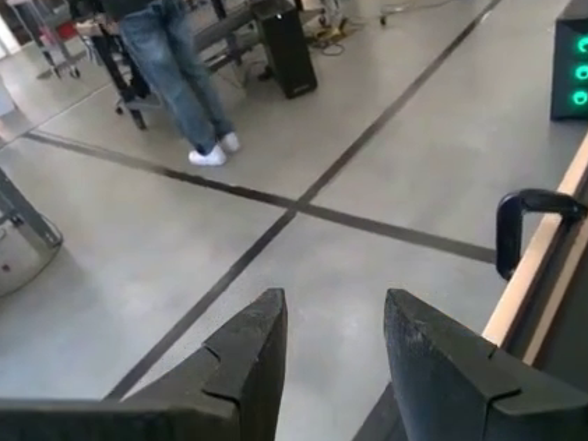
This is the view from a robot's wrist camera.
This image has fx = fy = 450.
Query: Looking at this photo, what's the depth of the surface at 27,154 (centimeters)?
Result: 412.2cm
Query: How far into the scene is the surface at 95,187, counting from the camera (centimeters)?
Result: 317.7cm
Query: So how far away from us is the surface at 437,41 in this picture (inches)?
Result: 134.1in
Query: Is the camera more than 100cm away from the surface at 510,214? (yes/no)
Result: no
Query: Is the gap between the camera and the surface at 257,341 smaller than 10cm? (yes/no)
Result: yes
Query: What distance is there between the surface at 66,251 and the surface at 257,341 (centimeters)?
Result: 287.2cm
